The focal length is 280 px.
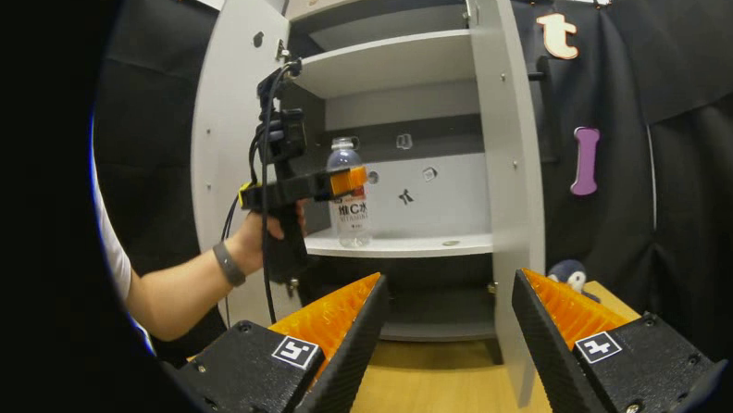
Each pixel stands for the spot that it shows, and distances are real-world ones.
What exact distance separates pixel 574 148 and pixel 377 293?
1.067 m

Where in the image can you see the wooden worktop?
[459,396]

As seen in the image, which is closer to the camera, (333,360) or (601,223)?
(333,360)

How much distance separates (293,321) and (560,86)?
3.892 feet

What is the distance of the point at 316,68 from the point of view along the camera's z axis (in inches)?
25.14

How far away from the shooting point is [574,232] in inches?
34.09

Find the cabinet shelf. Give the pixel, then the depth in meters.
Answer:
(421, 245), 0.551 meters

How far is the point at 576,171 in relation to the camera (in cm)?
83.2

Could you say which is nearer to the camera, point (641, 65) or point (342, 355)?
point (342, 355)

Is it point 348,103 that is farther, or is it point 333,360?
point 348,103

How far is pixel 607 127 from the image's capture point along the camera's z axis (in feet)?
2.449

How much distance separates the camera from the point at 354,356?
9.6 cm

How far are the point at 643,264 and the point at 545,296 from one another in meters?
1.289

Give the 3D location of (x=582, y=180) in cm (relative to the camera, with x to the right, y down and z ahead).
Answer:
(80.8, -9.7, 82.6)

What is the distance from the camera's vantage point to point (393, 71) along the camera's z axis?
67.3 cm

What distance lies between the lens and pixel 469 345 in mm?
569

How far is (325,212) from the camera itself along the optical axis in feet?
3.023

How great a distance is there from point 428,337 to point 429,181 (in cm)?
49.7

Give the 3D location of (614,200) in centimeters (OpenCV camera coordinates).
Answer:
(95.8, 0.3, 78.0)
